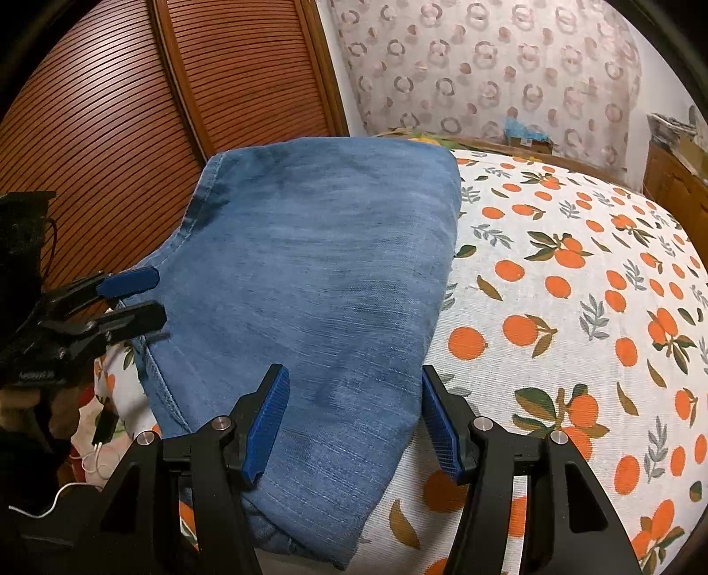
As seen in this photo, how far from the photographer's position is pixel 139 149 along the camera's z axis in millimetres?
538

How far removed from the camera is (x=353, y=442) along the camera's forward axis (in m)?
0.091

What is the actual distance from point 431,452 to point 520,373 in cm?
5.3

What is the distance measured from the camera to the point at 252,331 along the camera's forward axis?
14.5 centimetres

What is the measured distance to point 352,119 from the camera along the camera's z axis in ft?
6.348

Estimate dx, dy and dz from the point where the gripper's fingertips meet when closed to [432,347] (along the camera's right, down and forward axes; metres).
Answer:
(0.038, -0.016, 0.000)

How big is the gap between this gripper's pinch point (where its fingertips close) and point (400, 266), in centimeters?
6.0

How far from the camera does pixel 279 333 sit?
5.47 inches

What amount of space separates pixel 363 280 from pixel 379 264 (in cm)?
1.2

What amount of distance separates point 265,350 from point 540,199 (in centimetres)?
25.5

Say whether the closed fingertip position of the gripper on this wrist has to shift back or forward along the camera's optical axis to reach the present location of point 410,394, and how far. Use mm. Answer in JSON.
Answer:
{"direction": "back", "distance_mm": 28}

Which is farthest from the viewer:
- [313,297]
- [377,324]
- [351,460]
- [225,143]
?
[225,143]

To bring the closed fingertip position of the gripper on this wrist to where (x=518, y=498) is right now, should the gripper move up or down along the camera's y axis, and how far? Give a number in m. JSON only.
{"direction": "down", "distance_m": 0.037}

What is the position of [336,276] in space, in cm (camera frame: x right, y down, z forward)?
(-0.8, -1.5, 15.0)

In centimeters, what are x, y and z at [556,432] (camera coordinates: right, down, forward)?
(6.4, 4.0, 6.4)

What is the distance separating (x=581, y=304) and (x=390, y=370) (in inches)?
4.75

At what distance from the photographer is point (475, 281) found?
0.152m

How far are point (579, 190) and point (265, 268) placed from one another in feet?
1.026

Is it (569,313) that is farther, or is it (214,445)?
(569,313)

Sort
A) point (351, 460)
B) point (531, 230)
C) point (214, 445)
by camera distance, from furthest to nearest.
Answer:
1. point (531, 230)
2. point (351, 460)
3. point (214, 445)

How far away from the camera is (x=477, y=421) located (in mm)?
75

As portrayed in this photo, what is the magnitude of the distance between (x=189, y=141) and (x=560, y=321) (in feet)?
3.197

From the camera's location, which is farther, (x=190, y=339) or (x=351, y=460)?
(x=190, y=339)

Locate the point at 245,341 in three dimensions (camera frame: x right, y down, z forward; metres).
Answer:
(-0.056, 0.020, 0.142)

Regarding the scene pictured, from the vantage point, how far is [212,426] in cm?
7.4

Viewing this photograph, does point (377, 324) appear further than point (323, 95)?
No

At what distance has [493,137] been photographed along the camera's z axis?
1516 millimetres
